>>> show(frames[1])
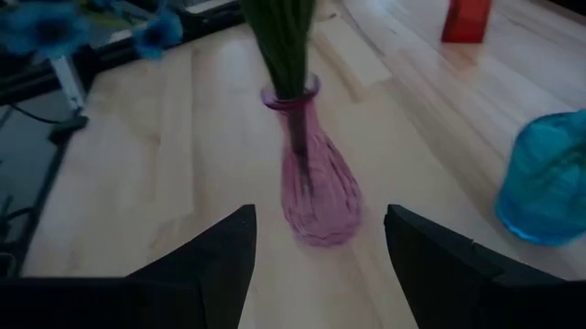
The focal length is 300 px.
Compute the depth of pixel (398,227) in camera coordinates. 9.3 centimeters
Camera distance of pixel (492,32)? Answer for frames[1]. 39.2 centimeters
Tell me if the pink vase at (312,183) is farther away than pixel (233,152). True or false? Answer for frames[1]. false
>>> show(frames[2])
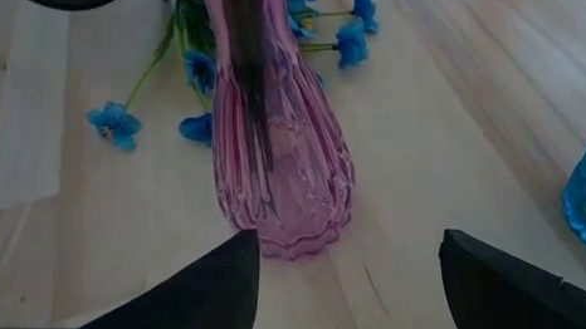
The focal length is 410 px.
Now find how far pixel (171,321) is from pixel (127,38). 31.1 centimeters
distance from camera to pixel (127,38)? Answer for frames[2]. 32.4 centimeters
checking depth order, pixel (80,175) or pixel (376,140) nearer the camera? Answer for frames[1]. pixel (376,140)
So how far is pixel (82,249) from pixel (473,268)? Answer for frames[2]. 20.2 centimeters
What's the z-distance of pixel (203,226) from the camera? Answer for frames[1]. 29.3 centimeters
